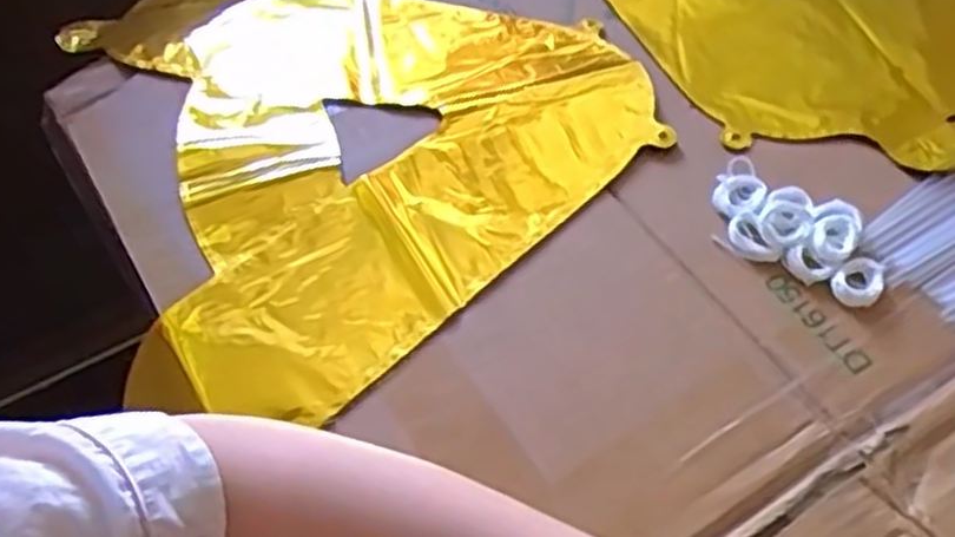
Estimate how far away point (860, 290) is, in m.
0.46
